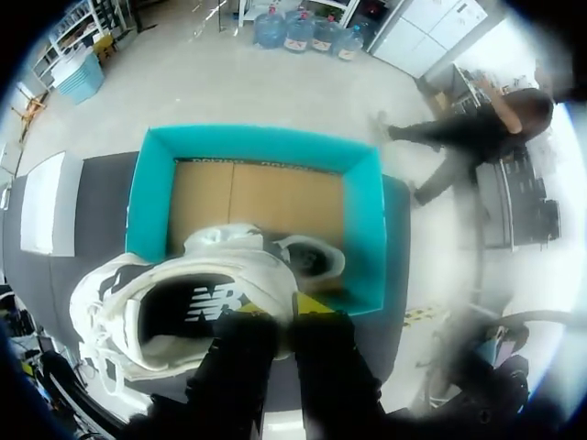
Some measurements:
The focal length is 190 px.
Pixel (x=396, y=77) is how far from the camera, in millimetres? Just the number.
1660

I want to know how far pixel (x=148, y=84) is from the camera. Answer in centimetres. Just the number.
111.8

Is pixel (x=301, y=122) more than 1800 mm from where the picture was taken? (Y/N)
N

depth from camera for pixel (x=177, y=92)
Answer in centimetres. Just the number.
117.1

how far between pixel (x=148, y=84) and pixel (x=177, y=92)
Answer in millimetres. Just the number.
444

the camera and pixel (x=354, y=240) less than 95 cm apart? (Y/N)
Y

